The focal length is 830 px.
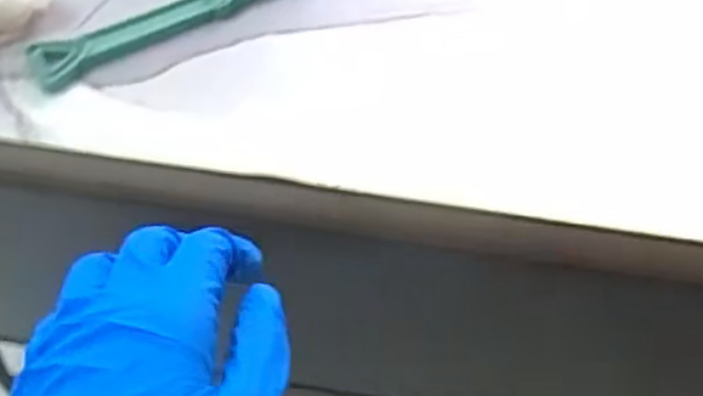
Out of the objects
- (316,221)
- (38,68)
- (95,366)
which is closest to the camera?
(95,366)

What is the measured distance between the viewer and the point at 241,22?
50.6cm

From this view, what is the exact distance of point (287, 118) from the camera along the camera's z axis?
0.50 m

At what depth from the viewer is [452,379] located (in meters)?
0.80

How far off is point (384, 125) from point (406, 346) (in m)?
0.34

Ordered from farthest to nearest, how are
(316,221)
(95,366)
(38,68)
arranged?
(316,221) > (38,68) > (95,366)

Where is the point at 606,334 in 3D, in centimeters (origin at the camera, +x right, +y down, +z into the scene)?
(22.9, 12.2, 75.2)

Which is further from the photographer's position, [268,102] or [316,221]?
[316,221]

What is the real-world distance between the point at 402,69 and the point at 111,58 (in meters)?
0.17

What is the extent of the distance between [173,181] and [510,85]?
22.9 centimetres

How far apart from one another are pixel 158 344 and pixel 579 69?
1.130 feet

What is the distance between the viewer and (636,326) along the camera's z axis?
0.74m

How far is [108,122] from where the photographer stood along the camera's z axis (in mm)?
469

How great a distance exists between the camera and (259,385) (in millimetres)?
281

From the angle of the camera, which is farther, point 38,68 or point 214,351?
point 38,68

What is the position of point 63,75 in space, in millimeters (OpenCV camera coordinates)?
(-163, -69, 473)

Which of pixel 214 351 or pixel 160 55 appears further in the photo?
pixel 160 55

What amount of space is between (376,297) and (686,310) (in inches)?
10.74

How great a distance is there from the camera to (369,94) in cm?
51.1

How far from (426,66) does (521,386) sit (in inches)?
15.31

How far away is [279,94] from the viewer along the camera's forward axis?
49.8cm

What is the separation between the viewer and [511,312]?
0.78 m

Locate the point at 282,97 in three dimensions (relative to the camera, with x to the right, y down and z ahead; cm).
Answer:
(-4.1, -6.0, 49.8)
